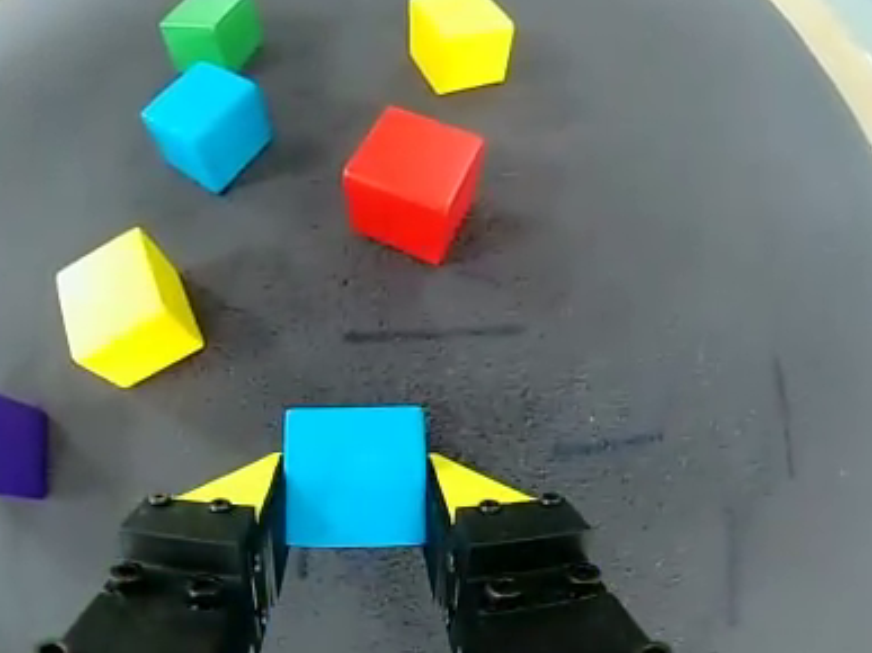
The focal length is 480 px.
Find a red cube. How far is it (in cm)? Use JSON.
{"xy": [415, 183], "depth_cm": 12.3}
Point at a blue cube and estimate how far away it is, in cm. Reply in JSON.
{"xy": [354, 476], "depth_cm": 9.2}
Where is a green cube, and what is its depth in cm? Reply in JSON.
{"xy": [212, 28], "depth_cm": 16.1}
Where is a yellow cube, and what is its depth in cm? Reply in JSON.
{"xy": [129, 307], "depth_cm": 11.1}
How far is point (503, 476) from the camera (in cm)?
11.8
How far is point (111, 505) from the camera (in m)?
0.117
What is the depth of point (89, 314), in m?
0.111
